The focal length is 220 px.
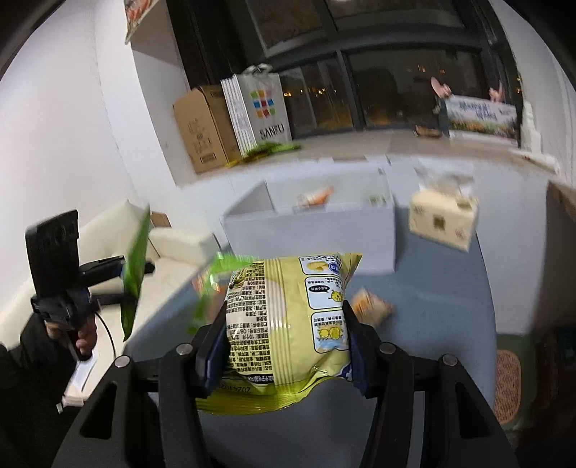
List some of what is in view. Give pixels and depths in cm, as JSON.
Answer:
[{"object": "SANFU bag", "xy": [263, 108], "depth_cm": 87.7}, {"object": "blue table", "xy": [432, 324], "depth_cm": 22.3}, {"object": "cardboard box", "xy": [202, 126], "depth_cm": 81.4}, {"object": "white open box", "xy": [313, 230], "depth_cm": 32.2}, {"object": "yellow chip bag", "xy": [288, 324], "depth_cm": 9.0}, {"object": "small orange snack", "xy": [371, 306], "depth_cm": 26.4}]

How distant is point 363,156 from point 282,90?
2.576ft

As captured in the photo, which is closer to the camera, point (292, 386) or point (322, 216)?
point (292, 386)

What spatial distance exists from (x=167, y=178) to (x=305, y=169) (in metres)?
0.73

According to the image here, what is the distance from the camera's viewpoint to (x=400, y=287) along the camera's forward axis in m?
0.29

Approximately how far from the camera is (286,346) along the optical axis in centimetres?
8.6

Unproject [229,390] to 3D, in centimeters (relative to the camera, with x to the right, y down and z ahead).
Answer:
(-2.5, 6.5, 8.4)

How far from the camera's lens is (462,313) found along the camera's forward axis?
21.4 cm

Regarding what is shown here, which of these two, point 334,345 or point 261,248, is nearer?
point 334,345

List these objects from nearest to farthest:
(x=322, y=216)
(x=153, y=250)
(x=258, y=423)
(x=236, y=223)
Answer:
(x=258, y=423)
(x=322, y=216)
(x=236, y=223)
(x=153, y=250)

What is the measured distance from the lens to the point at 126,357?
63mm

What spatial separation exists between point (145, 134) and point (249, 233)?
3.065 feet

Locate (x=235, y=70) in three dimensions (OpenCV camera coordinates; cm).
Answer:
(-30.2, -112.6, 104.1)

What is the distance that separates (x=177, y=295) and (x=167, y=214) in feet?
2.90

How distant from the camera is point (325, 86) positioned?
0.84 metres

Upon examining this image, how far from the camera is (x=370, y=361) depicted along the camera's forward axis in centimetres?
6.9

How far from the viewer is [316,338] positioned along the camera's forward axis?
0.09 m

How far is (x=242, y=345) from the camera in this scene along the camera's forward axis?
0.09 meters
